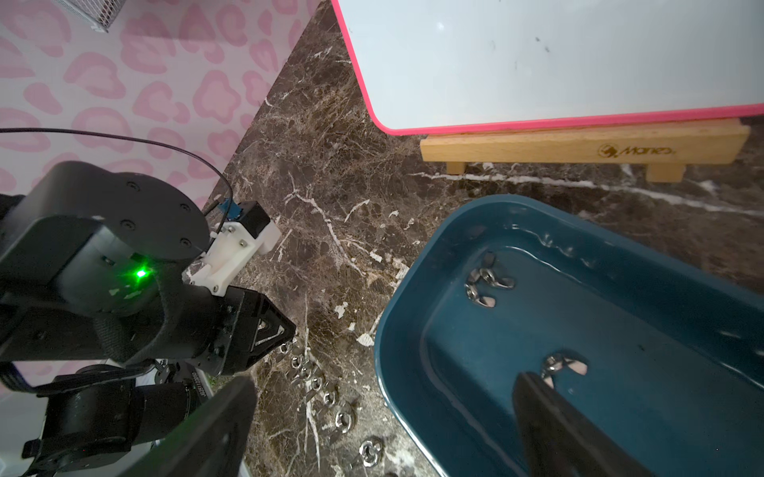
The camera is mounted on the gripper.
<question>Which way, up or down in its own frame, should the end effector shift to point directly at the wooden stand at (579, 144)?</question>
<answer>up</answer>
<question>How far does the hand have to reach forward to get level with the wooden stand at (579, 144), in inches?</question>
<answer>5 in</answer>
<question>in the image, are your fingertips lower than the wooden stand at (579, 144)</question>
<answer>yes</answer>
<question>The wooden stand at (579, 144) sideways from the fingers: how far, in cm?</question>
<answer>13 cm right</answer>
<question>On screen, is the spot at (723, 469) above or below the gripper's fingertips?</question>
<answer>below</answer>
